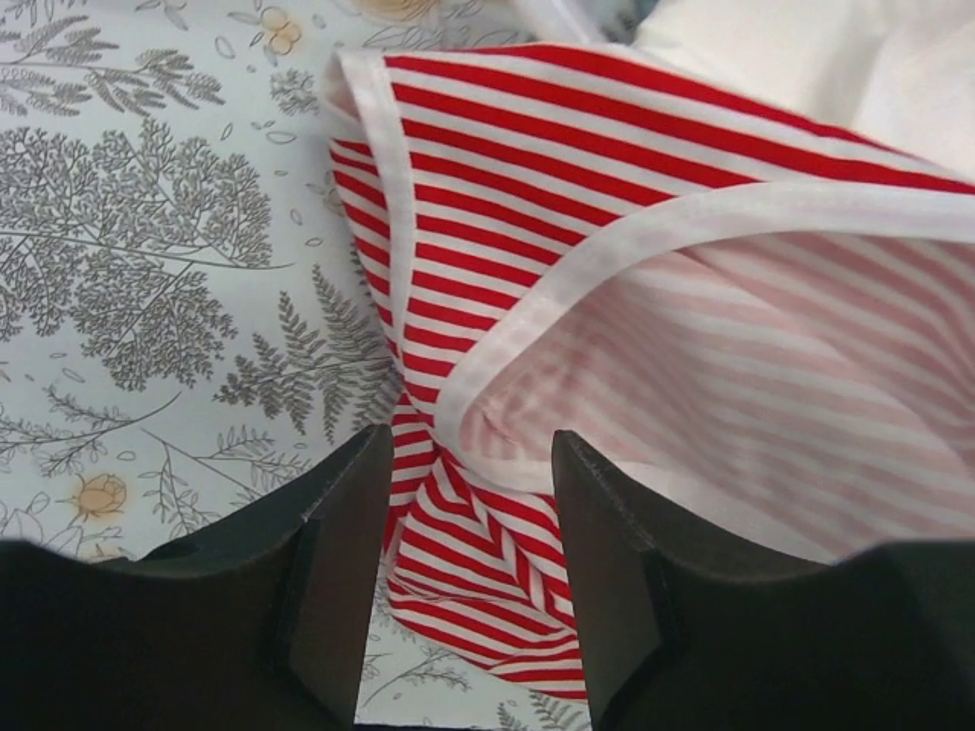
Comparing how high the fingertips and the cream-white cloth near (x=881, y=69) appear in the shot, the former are lower.
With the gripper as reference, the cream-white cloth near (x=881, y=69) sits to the right.
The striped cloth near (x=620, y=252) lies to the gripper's right.
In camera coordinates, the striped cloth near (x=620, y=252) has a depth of 16.1 centimetres.
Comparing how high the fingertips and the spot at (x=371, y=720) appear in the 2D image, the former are higher.
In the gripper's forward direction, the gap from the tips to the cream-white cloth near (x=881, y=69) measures 14.1 centimetres.
